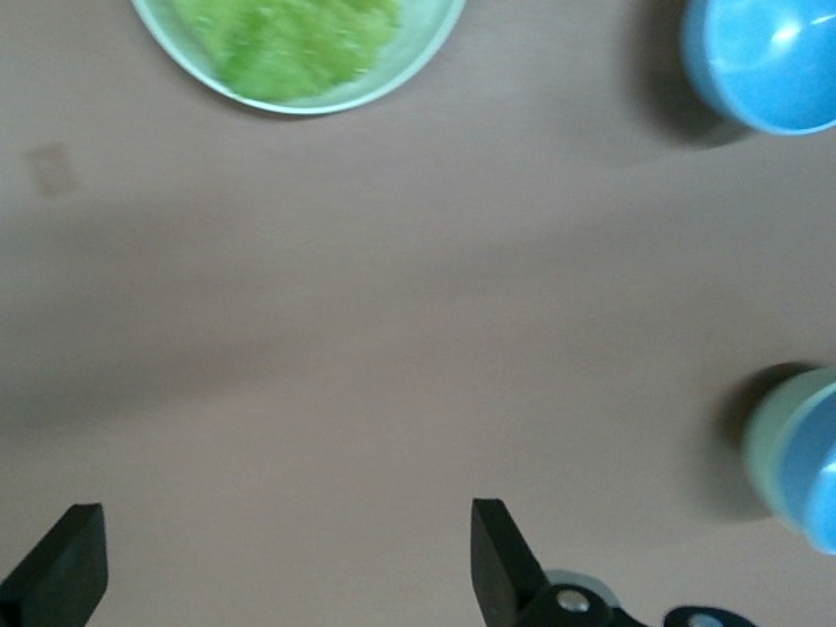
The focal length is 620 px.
Along the gripper's pointing direction, would the blue bowl near (x=760, y=21) lie beyond a 100 mm advance?
yes
Estimate the sideways and vertical offset of the blue bowl near (x=760, y=21) from the gripper's line of sight. Answer in a sentence.
That's 290 mm right and 209 mm up.
